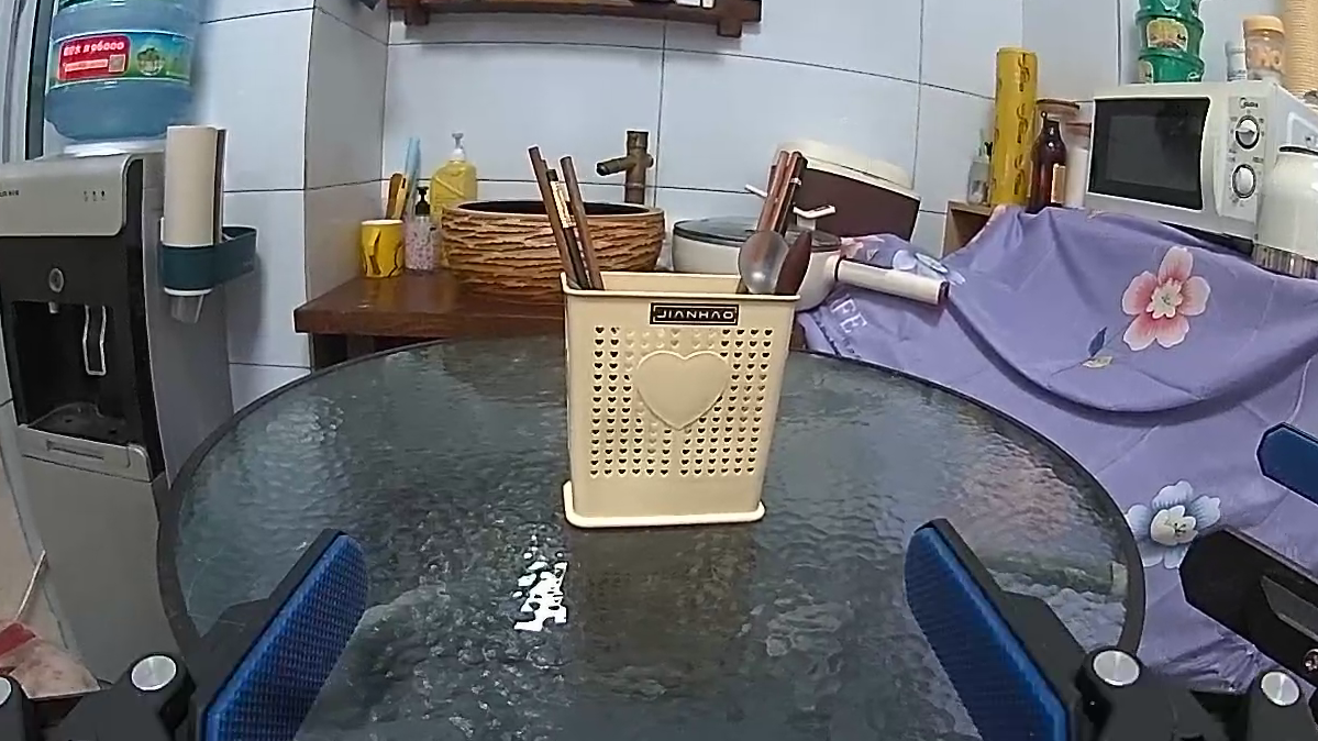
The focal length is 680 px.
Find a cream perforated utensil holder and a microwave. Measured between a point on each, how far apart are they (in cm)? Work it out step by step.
Cream perforated utensil holder: pixel (672, 363), depth ≈ 40.2 cm
Microwave: pixel (1185, 154), depth ≈ 79.8 cm
Difference across the image ≈ 92.5 cm
Depth difference = 79.8 - 40.2 = 39.6 cm
Total distance = √(difference across the image² + depth difference²) = √(92.5² + 39.6²) = 100.6 cm
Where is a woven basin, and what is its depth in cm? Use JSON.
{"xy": [501, 249], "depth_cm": 101.2}
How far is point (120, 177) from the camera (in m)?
0.672
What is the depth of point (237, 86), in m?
0.921
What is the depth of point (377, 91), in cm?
126.8
